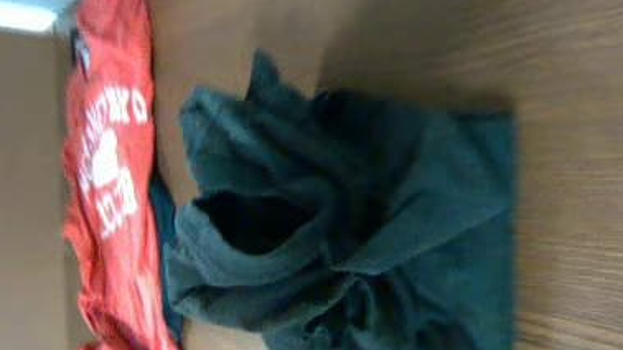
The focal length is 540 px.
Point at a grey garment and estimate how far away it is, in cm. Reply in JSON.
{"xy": [338, 251], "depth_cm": 27.7}
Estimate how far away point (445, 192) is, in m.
0.264
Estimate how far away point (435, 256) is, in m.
0.298
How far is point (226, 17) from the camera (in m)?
0.520
